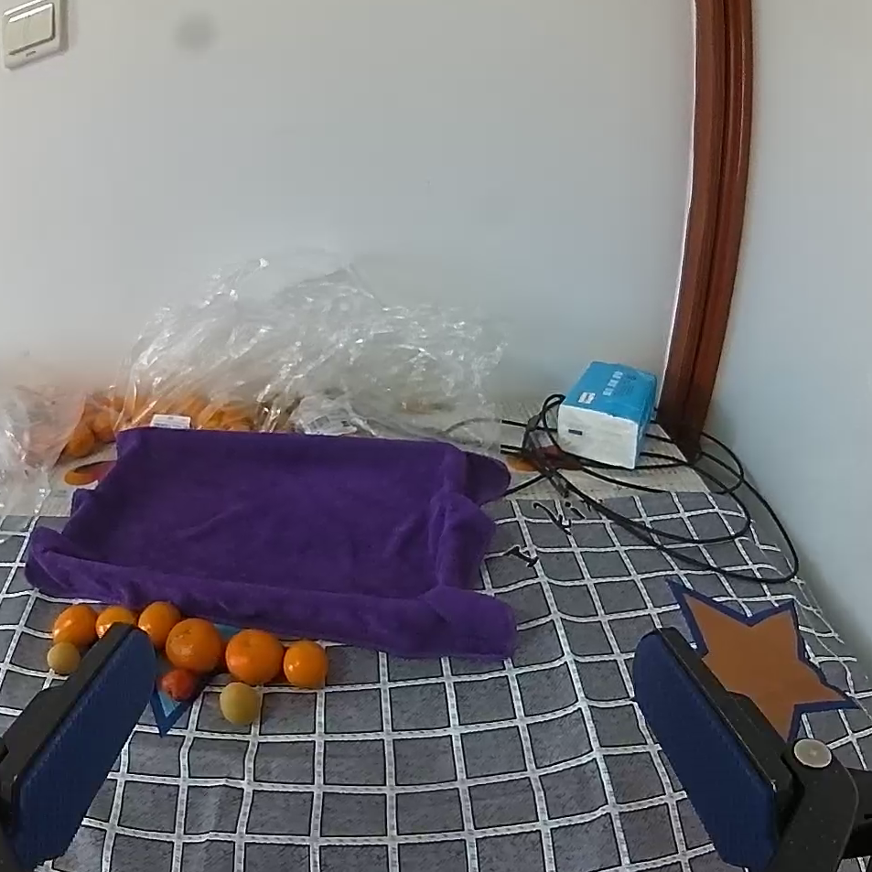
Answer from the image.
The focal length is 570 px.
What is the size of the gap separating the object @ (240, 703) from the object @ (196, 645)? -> 28 mm.
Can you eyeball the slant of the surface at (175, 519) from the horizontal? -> 3 deg.
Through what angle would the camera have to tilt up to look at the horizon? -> 32 deg.
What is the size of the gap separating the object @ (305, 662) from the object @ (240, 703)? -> 24 mm.
